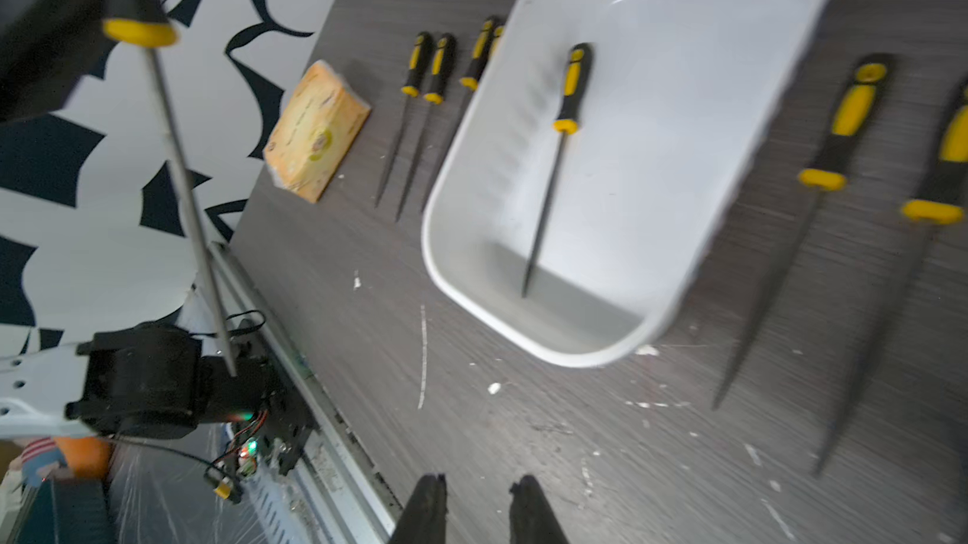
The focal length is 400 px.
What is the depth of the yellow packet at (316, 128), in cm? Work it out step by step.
Actual size ≈ 13.2 cm
Edges: (282, 187), (344, 80)
Size in the image = √((344 − 282)² + (187 − 80)²) = 124 px
Depth = focal length × actual size ÷ size in the image = 400 × 13.2 ÷ 124 = 42.6 cm
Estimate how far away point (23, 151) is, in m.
0.473
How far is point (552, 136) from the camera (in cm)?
29.2
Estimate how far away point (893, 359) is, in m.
0.169
